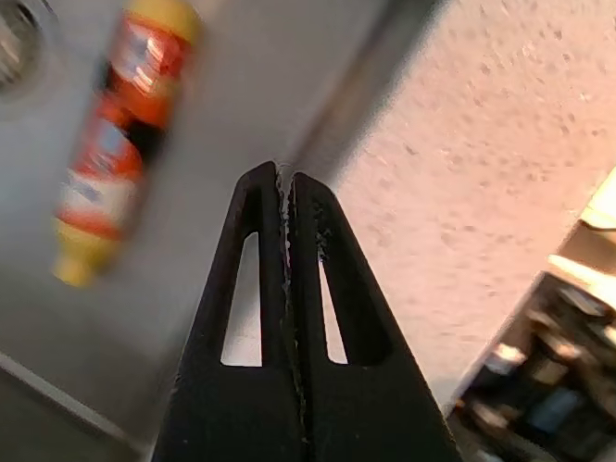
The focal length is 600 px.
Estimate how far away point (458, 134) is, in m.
0.262
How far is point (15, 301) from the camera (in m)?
0.516
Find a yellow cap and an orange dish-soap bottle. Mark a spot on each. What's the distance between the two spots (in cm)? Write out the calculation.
Yellow cap: pixel (72, 269), depth ~ 46.8 cm
Orange dish-soap bottle: pixel (158, 24), depth ~ 43.2 cm
Gap in the image plane ~ 19.3 cm
Depth gap = 46.8 - 43.2 = 3.6 cm
Distance = sqrt(gap in the image plane**2 + depth gap**2) = sqrt(19.3**2 + 3.6**2) = 19.6 cm
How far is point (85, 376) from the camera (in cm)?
51.5
